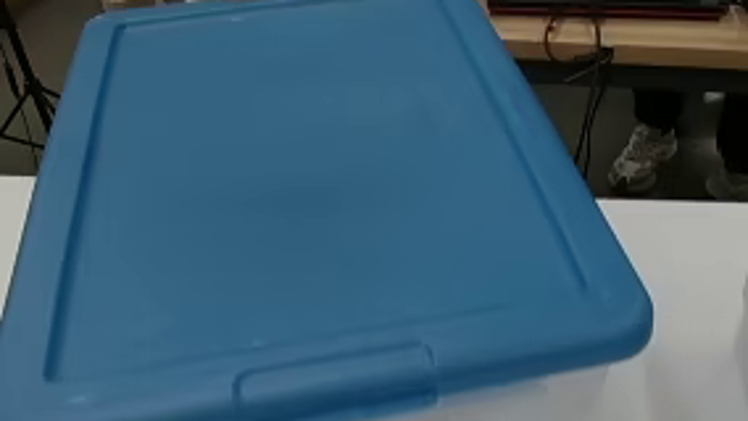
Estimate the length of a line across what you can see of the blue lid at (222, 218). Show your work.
Real size ≈ 29.5 cm
Edges: (22, 247), (574, 168)
Size in pixels = √((574 - 22)² + (247 - 168)²) = 558 px
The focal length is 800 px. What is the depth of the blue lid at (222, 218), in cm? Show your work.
Distance from the camera = focal length × real size / size in pixels = 800 × 29.5 / 558 = 42.3 cm
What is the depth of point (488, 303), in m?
0.38
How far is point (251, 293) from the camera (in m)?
0.39
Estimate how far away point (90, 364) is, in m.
0.36
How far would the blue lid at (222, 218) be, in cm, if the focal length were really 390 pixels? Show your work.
Distance from the camera = focal length × real size / size in pixels = 390 × 29.5 / 558 = 20.6 cm
